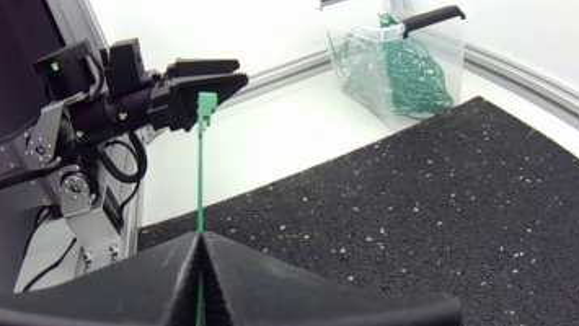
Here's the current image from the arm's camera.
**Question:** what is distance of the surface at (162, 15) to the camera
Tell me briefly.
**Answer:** I'd estimate 716 millimeters.

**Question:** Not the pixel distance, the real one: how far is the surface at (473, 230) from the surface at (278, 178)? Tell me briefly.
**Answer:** They're about 294 millimeters apart.

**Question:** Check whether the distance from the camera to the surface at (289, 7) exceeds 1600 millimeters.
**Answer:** No

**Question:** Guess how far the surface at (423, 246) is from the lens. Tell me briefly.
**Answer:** It's 371 millimeters away.

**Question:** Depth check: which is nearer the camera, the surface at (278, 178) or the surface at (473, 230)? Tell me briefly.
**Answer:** Pretty sure it's the surface at (473, 230).

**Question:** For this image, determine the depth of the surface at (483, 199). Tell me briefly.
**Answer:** Maybe 398 millimeters.

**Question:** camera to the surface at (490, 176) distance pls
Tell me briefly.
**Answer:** It's roughly 424 millimeters from the lens.

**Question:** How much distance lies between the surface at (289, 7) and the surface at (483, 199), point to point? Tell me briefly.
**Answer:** My estimate is 604 millimeters.

